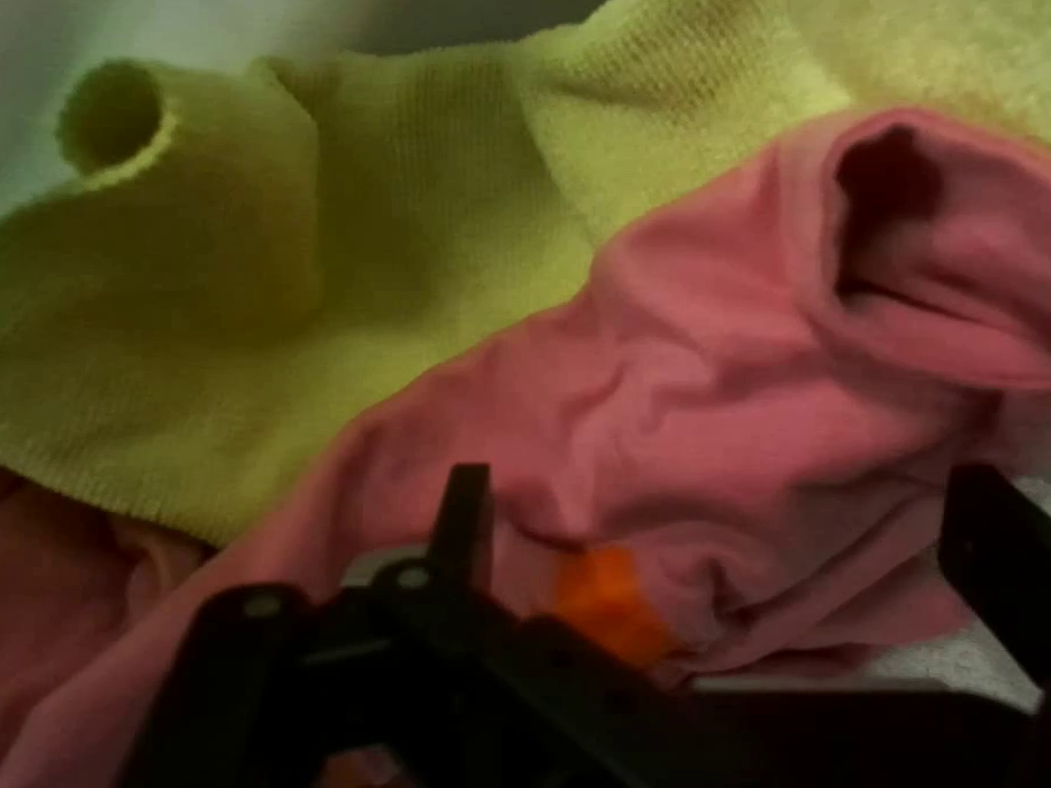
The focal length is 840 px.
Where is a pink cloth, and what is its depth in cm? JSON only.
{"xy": [841, 329], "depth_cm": 11.4}
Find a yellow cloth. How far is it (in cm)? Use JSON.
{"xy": [324, 216], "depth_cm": 18.1}
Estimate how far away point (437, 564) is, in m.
0.119
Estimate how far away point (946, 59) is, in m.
0.097
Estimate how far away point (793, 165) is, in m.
0.115
